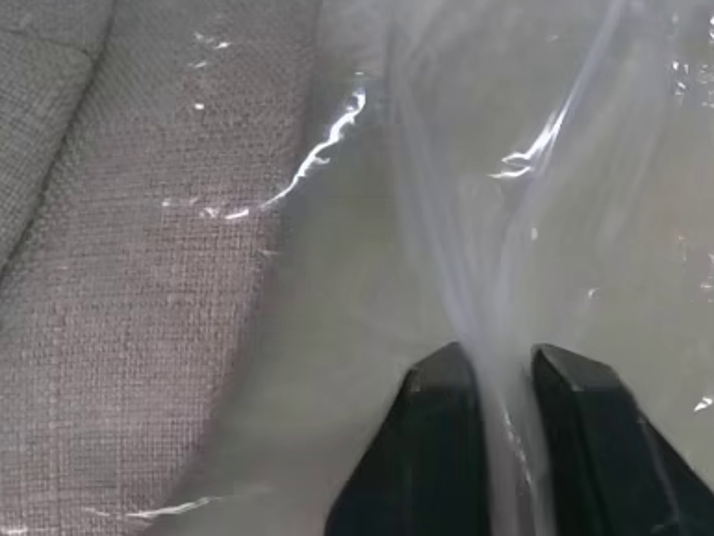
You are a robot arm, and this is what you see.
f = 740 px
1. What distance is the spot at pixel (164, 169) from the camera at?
Looks like 10.0cm.
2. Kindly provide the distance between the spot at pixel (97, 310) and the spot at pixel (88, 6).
Best guess: 4.3cm.
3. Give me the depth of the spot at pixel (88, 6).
I'd estimate 10.7cm.
